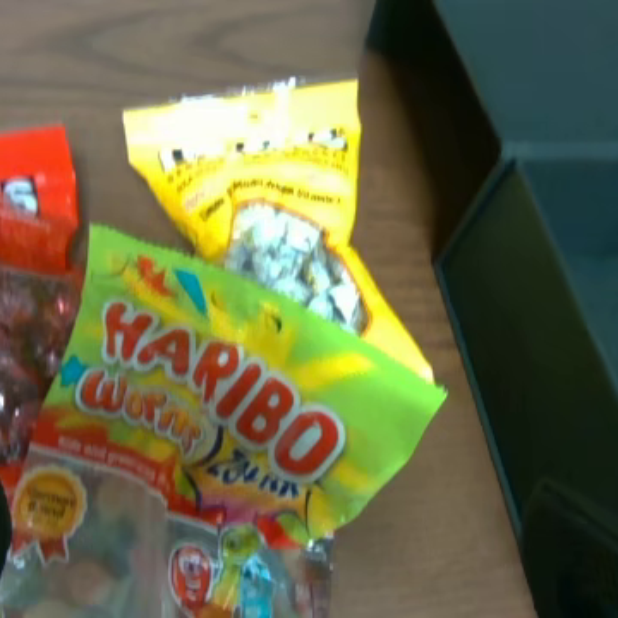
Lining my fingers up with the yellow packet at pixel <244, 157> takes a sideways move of 0.8 cm to the left.
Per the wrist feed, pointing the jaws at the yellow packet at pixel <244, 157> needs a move up.
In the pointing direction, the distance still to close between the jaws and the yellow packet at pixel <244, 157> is 19.0 cm.
